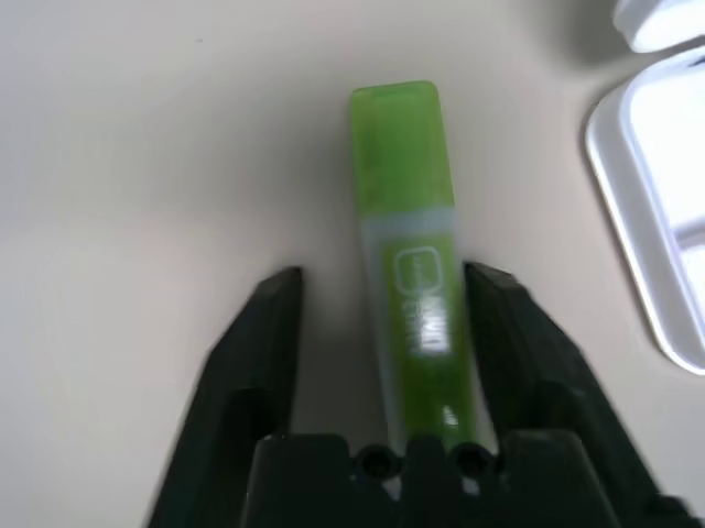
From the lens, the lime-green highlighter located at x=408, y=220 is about 11.5 centimetres away.
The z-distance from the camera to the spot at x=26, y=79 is 13.1 centimetres.
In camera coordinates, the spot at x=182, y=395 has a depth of 12.7 centimetres.
